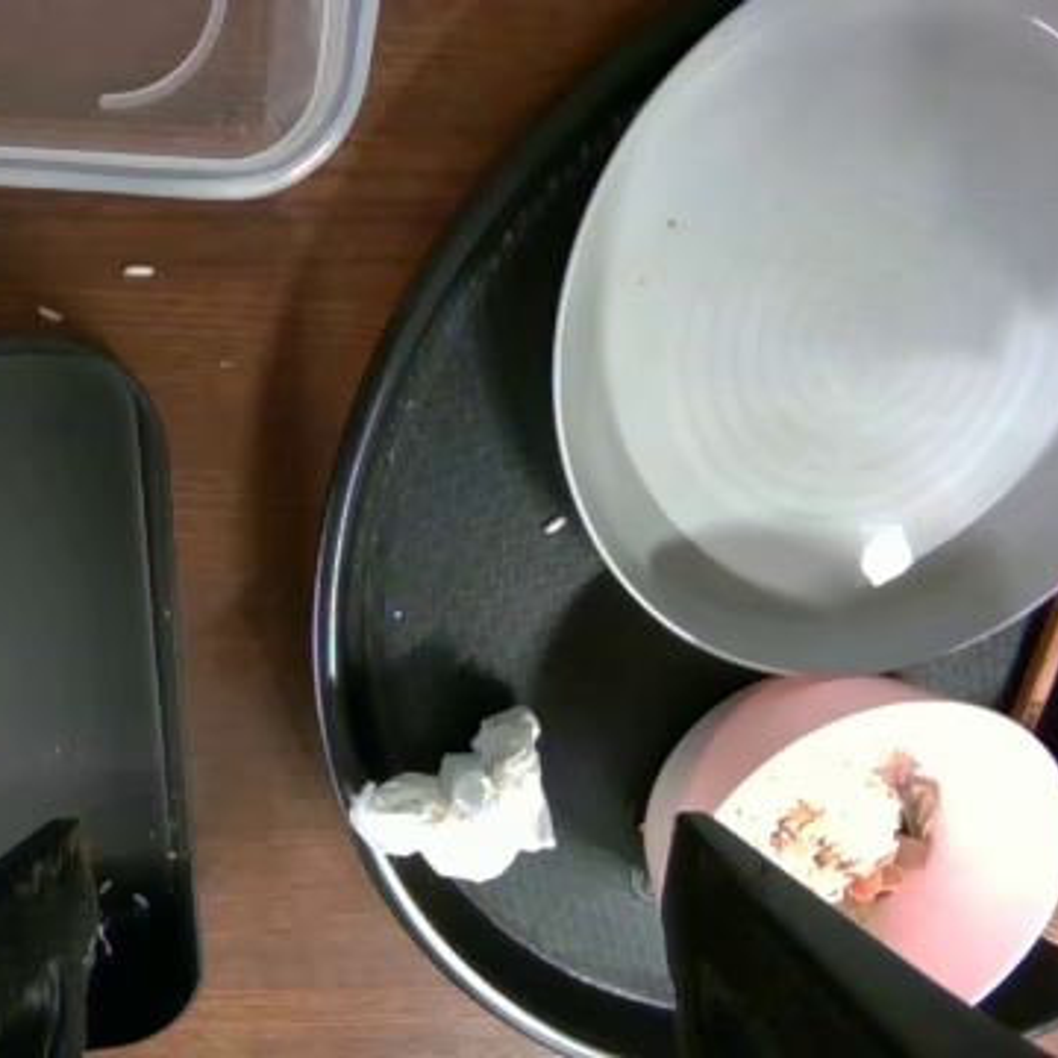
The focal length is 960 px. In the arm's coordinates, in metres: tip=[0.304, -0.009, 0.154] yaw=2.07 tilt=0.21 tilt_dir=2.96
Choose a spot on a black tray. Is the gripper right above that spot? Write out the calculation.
Black tray: at (480, 618)
Where the gripper would land: (301, 479)
Error right in the picture ≈ 0.050 m
Error up in the picture ≈ -0.041 m
Picture right, in the arm's axes = (cos(yaw), sin(yaw)) = (cos(2.07), sin(2.07)) = (-0.479, 0.878)
Picture up, in the arm's axes = (-sin(yaw), cos(yaw)) = (-0.878, -0.479)
Move = error right × picture right + error up × picture up = 0.050 × (-0.479, 0.878) + (-0.041) × (-0.878, -0.479) = (0.012, 0.064) m
Goal = tip + move = (0.304, -0.009) + (0.012, 0.064) = (0.316, 0.055) m
Length of the move = √(0.012² + 0.064²) = 0.065 m
Lined up (within 0.02 m)? 0.065 ≥ 0.02, so no
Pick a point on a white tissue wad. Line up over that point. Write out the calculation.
White tissue wad: at (465, 812)
Where the gripper would land: (301, 479)
Error right in the picture ≈ 0.042 m
Error up in the picture ≈ -0.086 m
Picture right, in the arm's axes = (cos(yaw), sin(yaw)) = (cos(2.07), sin(2.07)) = (-0.479, 0.878)
Picture up, in the arm's axes = (-sin(yaw), cos(yaw)) = (-0.878, -0.479)
Move = error right × picture right + error up × picture up = 0.042 × (-0.479, 0.878) + (-0.086) × (-0.878, -0.479) = (0.055, 0.078) m
Goal = tip + move = (0.304, -0.009) + (0.055, 0.078) = (0.359, 0.069) m
Length of the move = √(0.055² + 0.078²) = 0.095 m
Lined up already (within 0.02 m)? 0.095 ≥ 0.02, so no
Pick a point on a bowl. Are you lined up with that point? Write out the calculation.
Bowl: at (903, 283)
Where the gripper would land: (301, 479)
Error right in the picture ≈ 0.161 m
Error up in the picture ≈ 0.051 m
Picture right, in the arm's axes = (cos(yaw), sin(yaw)) = (cos(2.07), sin(2.07)) = (-0.479, 0.878)
Picture up, in the arm's axes = (-sin(yaw), cos(yaw)) = (-0.878, -0.479)
Move = error right × picture right + error up × picture up = 0.161 × (-0.479, 0.878) + 0.051 × (-0.878, -0.479) = (-0.122, 0.117) m
Goal = tip + move = (0.304, -0.009) + (-0.122, 0.117) = (0.182, 0.108) m
Length of the move = √((-0.122)² + 0.117²) = 0.169 m
Lined up (within 0.02 m)? 0.169 ≥ 0.02, so no
